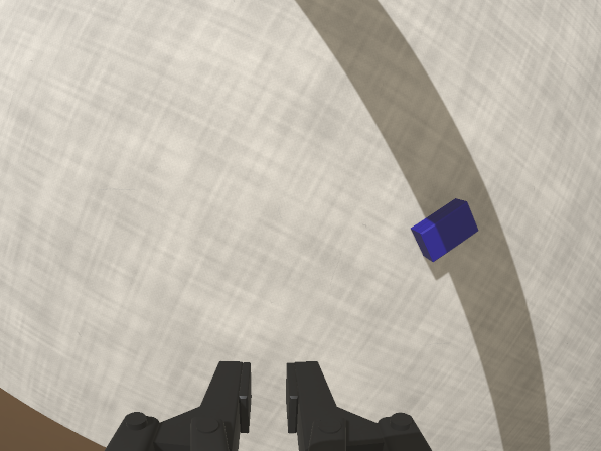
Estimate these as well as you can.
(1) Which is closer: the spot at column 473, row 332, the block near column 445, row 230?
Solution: the block near column 445, row 230
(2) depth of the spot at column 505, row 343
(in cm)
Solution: 26.4 centimeters
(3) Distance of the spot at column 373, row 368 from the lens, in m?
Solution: 0.251 meters
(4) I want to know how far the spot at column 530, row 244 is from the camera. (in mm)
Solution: 249 millimeters
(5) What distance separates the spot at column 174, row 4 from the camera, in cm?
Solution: 18.9 centimeters
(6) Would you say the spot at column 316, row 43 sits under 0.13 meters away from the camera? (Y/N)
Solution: N
